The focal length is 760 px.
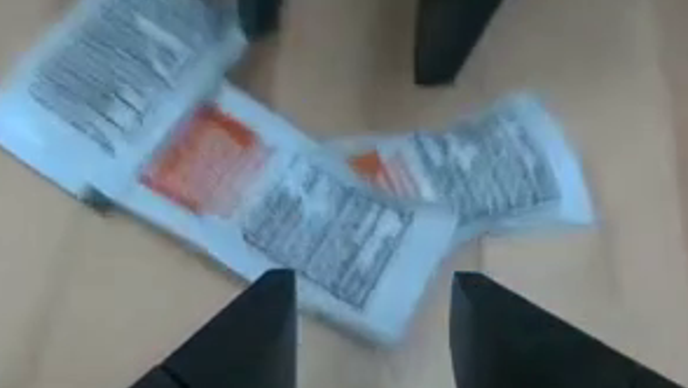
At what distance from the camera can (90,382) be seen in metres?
0.119

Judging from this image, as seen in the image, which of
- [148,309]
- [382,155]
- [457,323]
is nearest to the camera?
[457,323]

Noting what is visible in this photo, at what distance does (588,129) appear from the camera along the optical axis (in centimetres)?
16.3

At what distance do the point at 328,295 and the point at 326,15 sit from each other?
0.062m

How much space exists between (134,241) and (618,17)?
0.398 ft

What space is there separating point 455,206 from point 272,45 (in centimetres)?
4.9

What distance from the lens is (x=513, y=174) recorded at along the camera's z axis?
15.2 cm

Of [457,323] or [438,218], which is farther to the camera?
[438,218]

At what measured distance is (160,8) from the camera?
0.483ft

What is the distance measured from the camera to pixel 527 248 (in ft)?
0.482

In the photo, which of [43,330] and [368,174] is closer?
[43,330]

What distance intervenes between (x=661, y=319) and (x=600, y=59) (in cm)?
5.9

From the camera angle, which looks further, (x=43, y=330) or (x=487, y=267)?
(x=487, y=267)

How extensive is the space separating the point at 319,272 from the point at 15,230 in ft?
0.171

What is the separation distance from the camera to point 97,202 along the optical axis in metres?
0.131

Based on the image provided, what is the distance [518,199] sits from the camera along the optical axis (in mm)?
150

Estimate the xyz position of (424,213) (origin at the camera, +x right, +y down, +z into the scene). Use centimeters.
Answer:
(1.5, 0.4, 14.3)

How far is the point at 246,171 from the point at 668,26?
0.356 ft

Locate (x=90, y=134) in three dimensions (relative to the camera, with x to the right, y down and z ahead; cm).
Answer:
(-4.5, -1.1, 13.4)

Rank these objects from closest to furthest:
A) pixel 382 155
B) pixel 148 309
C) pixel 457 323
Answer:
pixel 457 323 → pixel 148 309 → pixel 382 155

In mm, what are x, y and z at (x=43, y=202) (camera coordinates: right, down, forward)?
(-52, 1, 129)

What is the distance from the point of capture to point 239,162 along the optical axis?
0.138 meters

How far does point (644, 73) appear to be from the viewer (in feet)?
0.568
